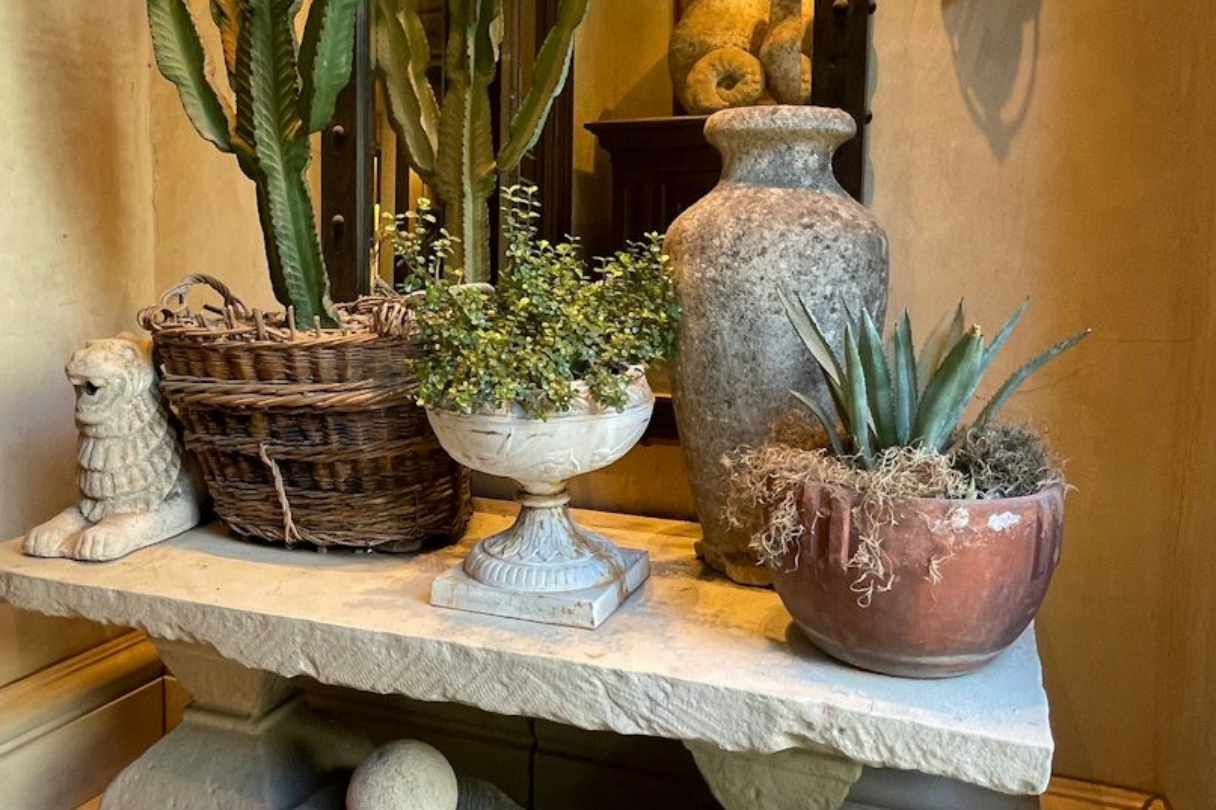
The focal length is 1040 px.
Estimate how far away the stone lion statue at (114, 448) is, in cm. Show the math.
Opposite edges: (113, 337), (113, 560)
Real span ≈ 29.3 cm
Span in the image = 560 − 337 = 223 px
Distance from the camera = focal length × real span ÷ span in the image = 1040 × 29.3 ÷ 223 = 136.6 cm
